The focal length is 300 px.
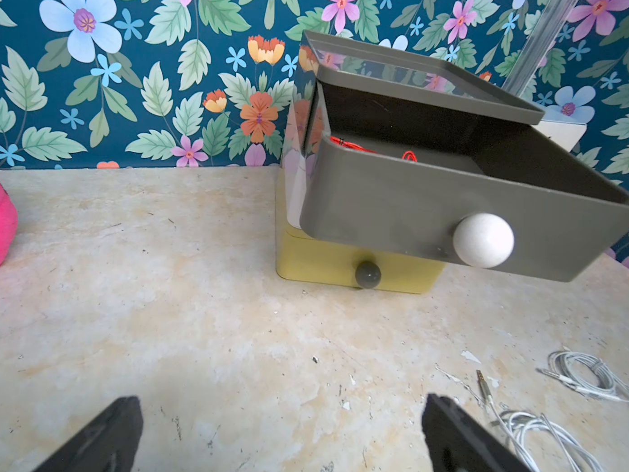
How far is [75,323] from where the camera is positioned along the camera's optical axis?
258 mm

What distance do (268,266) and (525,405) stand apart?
0.986 feet

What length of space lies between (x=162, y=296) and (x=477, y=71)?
76.1 cm

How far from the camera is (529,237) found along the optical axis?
19.2 centimetres

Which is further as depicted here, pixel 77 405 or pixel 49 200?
pixel 49 200

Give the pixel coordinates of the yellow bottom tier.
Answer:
[319,260]

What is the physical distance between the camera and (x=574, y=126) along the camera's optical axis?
58.7 centimetres

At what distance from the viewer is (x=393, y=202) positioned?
176 mm

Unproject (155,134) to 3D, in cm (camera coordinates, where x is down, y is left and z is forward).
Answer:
(-15.8, 26.5, 48.2)

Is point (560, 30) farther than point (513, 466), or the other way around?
point (560, 30)

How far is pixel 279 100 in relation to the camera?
0.542 meters

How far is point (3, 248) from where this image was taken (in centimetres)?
27.0

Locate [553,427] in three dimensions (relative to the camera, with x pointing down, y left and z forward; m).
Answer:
(0.171, -0.226, 0.307)

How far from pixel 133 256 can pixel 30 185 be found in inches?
7.92

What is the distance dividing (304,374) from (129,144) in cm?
43.7

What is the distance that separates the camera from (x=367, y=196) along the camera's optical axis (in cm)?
17.4

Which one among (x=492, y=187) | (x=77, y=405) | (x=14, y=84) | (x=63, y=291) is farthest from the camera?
(x=14, y=84)

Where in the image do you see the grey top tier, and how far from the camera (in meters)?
(385,211), 0.180 meters

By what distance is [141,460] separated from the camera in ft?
0.657
